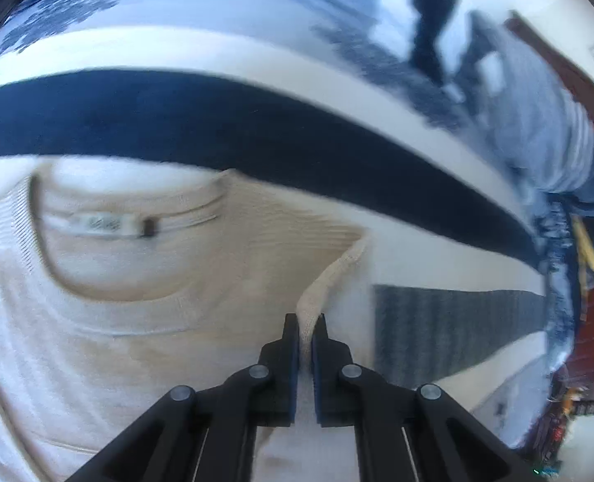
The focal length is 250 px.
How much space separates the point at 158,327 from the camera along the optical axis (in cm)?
12.0

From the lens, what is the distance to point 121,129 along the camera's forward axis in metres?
0.15

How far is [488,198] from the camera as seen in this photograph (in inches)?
13.78

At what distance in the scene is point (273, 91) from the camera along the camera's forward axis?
0.683 feet

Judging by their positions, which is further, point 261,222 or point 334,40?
point 334,40

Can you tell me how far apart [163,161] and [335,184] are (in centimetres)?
13.7

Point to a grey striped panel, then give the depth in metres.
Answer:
(441, 329), 0.227 metres

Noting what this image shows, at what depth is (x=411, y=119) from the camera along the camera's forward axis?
0.29 metres

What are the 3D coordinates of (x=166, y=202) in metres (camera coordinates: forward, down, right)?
(0.139, -0.024, -0.080)

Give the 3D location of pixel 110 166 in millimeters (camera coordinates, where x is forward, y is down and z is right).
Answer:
(138, -54, -132)

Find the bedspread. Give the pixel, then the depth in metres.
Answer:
[226,127], 0.180 metres

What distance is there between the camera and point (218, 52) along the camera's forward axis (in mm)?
196

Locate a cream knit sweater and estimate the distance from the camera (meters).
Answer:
[114,341], 0.108 meters

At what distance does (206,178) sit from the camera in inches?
6.46

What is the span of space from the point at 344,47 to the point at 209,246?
0.33m

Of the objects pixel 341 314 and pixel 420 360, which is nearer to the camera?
pixel 341 314

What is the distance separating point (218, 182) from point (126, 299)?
0.09 m

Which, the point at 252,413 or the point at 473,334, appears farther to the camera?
the point at 473,334

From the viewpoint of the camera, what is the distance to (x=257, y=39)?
22.1cm

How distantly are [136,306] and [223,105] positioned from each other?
16.6 centimetres
